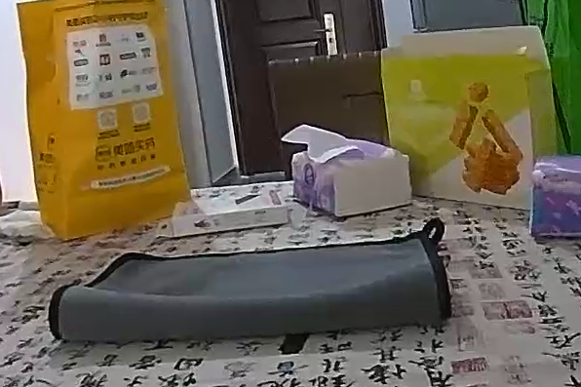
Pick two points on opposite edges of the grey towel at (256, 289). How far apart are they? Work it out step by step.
Actual span ≈ 29.1 cm
Endpoints: (50, 310), (444, 271)
Span in the image = sqrt((444 - 50)^2 + (310 - 271)^2) = 396 px
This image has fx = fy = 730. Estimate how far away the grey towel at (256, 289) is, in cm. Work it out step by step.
Distance = focal length * actual span / span in the image = 730 * 29.1 / 396 = 53.6 cm
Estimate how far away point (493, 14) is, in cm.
310.0
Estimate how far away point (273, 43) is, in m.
5.100
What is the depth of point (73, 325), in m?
0.541
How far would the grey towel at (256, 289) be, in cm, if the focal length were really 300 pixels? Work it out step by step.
Distance = focal length * actual span / span in the image = 300 * 29.1 / 396 = 22.0 cm
